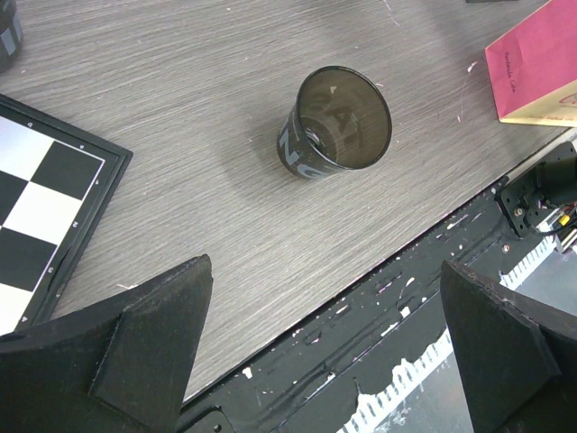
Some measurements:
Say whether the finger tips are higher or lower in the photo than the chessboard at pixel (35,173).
lower
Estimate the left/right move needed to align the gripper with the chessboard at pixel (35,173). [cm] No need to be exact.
21 to the left
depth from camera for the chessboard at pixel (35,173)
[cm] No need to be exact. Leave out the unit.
28
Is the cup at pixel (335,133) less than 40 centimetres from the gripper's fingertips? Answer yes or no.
yes
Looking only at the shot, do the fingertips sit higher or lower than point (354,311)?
higher
